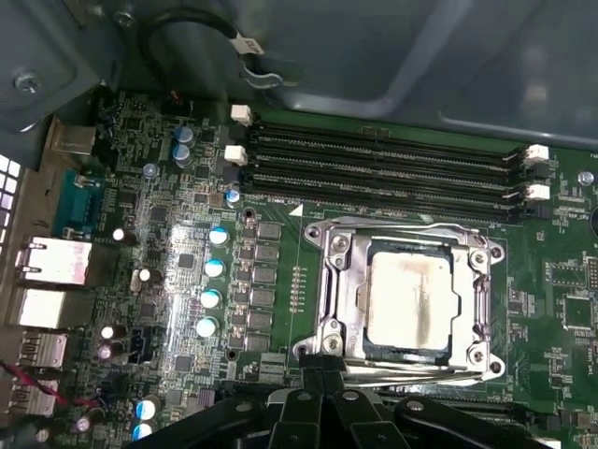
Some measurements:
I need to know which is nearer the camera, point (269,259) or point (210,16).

point (210,16)

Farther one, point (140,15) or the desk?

No desk in view, so I can't say.

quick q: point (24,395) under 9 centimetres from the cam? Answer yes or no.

no

